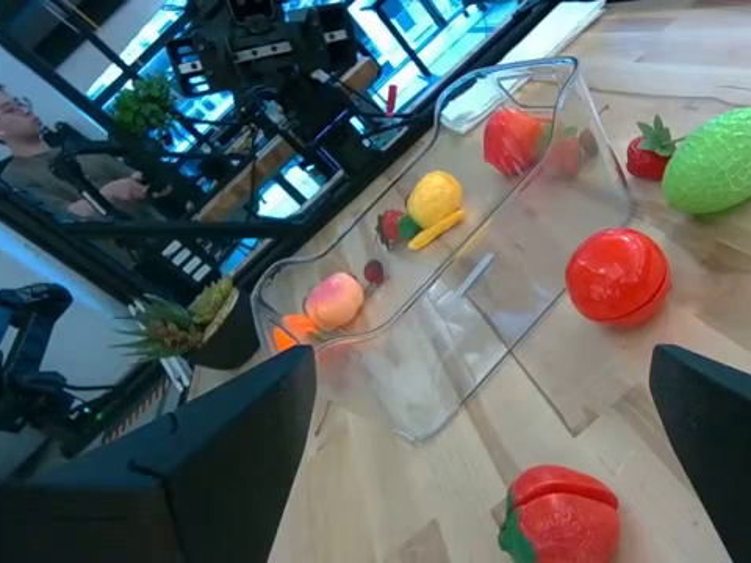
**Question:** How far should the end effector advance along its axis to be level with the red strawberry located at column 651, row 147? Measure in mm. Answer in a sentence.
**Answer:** The red strawberry located at column 651, row 147 lies ahead of the gripper tips, along the gripper axis, by 246 millimeters.

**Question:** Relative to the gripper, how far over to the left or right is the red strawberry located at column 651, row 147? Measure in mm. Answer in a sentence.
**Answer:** In the left-right direction, the red strawberry located at column 651, row 147 is displaced from the claw by 120 millimeters to the right.

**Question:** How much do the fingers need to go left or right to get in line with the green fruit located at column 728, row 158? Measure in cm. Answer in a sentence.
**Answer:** To line the gripper up with the green fruit located at column 728, row 158, it needs to move 13.3 centimeters to the right.

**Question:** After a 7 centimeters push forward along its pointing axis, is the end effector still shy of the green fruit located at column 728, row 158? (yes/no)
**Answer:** yes

